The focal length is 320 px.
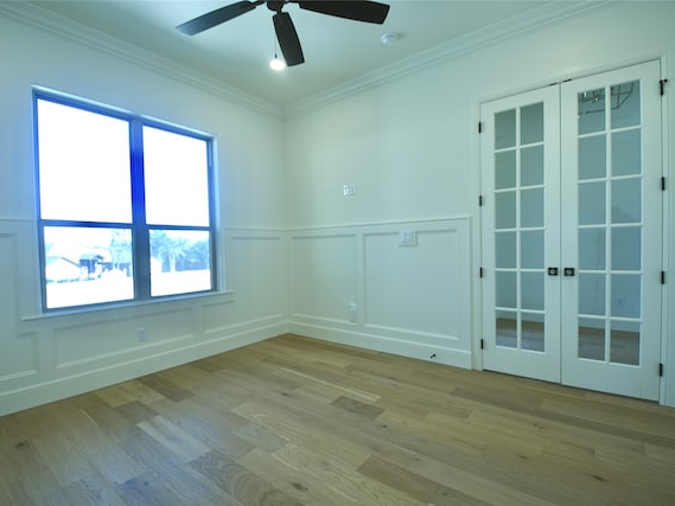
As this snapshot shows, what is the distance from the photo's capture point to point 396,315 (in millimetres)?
3397

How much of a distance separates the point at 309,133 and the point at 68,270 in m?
2.87

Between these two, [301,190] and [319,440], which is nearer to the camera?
[319,440]

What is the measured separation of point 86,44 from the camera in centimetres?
272

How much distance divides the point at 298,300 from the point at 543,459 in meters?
3.10

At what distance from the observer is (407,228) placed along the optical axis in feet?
10.8

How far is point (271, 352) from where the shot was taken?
3558mm

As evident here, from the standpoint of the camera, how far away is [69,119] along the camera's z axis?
8.96 feet

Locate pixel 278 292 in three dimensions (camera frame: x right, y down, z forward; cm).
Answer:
(-78, 52, 428)

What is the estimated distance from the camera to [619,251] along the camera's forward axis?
7.67 ft

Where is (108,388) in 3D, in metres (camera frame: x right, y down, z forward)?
(-1.93, 1.14, 2.74)

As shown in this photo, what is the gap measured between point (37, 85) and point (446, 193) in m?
3.47

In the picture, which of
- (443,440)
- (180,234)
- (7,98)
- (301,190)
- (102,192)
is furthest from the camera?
(301,190)

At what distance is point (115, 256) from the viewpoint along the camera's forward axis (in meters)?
2.95

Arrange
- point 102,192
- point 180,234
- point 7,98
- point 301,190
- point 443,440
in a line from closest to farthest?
point 443,440 < point 7,98 < point 102,192 < point 180,234 < point 301,190

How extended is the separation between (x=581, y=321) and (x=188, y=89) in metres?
4.26

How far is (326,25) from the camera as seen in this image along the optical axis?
265 cm

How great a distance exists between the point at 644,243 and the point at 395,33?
2551mm

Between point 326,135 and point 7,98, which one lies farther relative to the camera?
point 326,135

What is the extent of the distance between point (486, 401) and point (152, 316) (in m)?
3.02

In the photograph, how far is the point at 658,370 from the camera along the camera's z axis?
7.21 feet

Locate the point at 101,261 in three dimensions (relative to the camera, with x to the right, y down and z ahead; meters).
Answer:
(-2.07, 0.07, 2.86)
